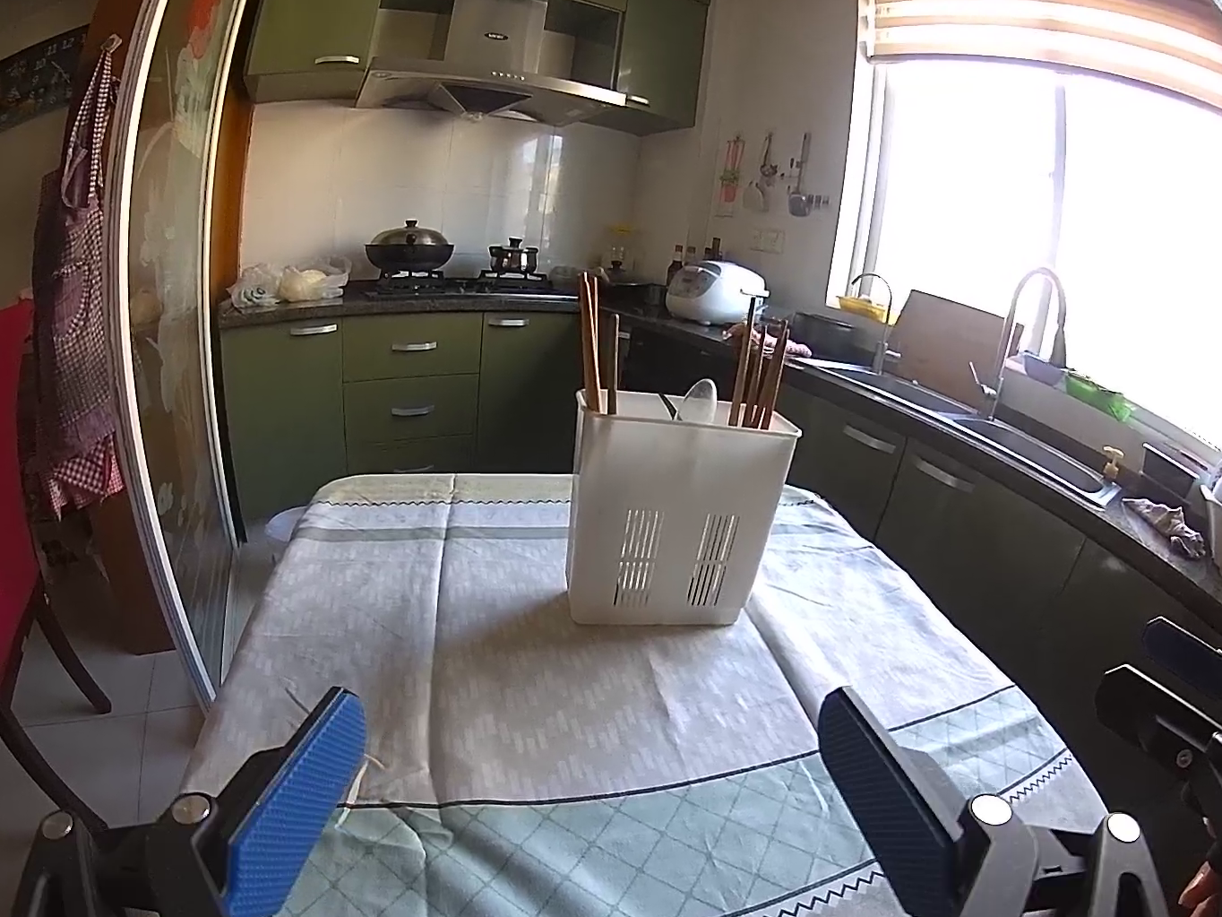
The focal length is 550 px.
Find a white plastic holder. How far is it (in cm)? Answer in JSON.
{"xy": [676, 511], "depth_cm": 35.4}
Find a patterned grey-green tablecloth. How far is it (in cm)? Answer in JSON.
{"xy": [596, 852], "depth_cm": 24.0}
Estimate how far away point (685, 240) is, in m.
1.998
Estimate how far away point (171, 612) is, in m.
0.786
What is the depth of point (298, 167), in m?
1.527
